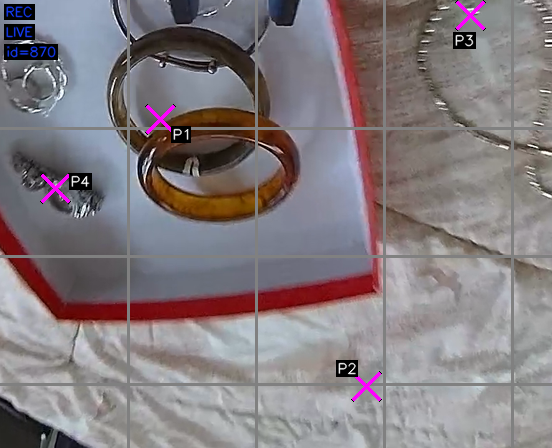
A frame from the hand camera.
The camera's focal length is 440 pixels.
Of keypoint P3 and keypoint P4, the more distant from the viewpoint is keypoint P4.
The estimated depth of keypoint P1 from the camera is 8 in.
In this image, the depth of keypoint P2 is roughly 15 in.
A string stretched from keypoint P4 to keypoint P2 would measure 12 in.
